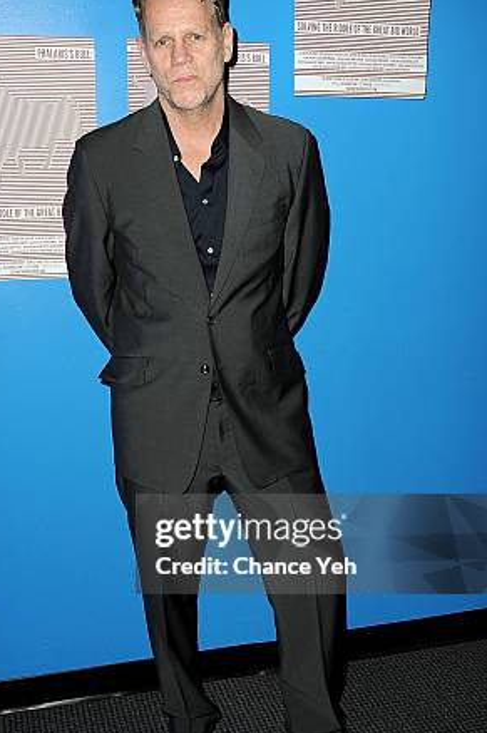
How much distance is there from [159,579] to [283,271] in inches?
34.7

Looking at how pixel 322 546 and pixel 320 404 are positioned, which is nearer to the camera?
pixel 322 546

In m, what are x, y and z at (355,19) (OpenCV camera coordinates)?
(0.32, -0.98, 2.17)

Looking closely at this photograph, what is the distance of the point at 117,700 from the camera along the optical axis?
2413mm

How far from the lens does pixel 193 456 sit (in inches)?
74.6

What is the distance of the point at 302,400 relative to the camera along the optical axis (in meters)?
2.05

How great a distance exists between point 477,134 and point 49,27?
4.26 ft

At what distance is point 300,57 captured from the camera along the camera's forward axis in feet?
7.01

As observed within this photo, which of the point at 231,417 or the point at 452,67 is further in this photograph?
the point at 452,67

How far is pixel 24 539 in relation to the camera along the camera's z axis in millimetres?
2271

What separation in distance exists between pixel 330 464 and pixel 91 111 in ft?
4.26

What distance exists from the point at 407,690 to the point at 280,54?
1987 mm

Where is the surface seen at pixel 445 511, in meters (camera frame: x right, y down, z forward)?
(0.70, 0.50, 2.65)

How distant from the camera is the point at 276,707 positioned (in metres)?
2.38

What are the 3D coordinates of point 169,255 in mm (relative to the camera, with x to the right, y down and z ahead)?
(-176, -266, 1814)

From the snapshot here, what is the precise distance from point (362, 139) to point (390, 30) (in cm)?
30

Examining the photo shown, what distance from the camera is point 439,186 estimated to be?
2.37 m

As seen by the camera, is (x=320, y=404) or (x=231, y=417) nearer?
(x=231, y=417)

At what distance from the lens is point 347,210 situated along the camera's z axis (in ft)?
7.52

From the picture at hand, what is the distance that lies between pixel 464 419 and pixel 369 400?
14.5 inches

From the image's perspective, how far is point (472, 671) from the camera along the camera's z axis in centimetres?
255
